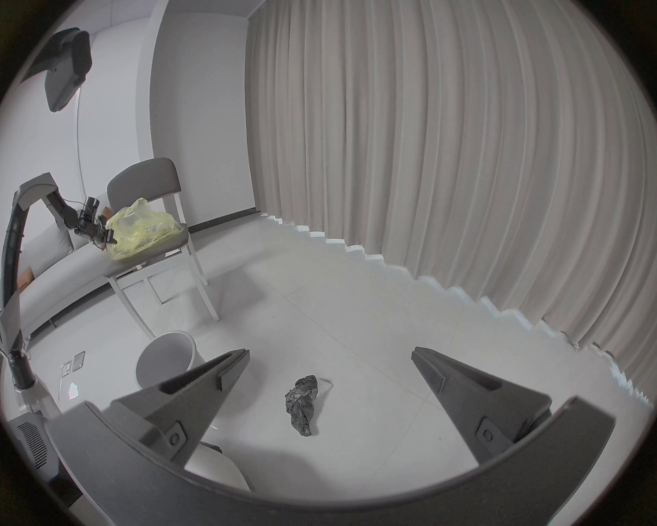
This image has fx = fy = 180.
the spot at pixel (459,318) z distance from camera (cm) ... 75.7
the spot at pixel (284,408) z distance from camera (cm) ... 47.4
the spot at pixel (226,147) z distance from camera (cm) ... 177.1
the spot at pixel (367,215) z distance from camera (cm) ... 119.4
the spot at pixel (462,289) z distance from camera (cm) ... 91.6
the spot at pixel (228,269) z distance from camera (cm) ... 119.1
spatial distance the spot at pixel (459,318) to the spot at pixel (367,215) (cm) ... 85.3
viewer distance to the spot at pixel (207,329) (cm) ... 73.5
